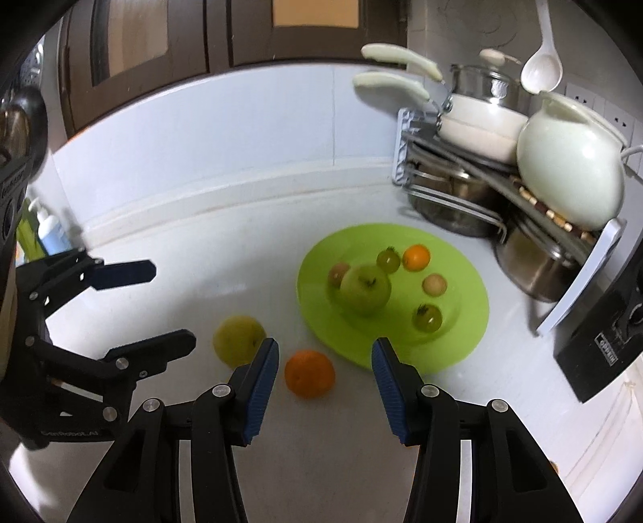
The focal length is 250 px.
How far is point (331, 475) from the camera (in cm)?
14.5
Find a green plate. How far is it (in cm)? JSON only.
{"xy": [349, 333], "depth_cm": 22.7}
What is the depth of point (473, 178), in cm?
27.9
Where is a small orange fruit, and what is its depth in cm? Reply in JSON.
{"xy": [309, 373], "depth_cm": 17.6}
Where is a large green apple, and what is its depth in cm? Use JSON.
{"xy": [365, 289], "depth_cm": 22.2}
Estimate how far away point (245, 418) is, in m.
0.07
